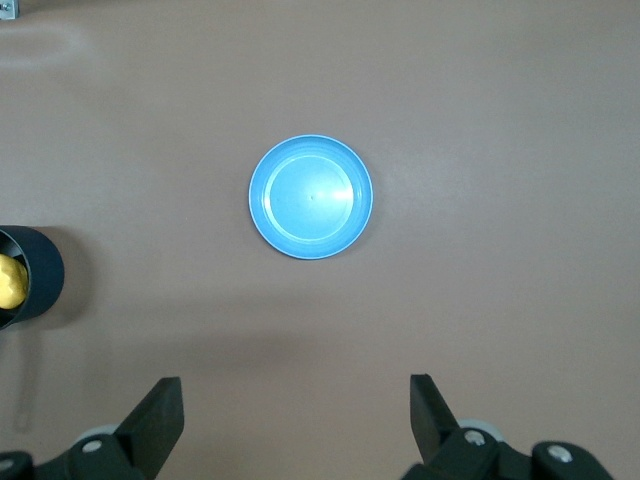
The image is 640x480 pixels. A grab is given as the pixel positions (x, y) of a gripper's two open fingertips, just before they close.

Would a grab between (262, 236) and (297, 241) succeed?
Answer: No

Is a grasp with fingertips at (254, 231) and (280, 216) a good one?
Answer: Yes

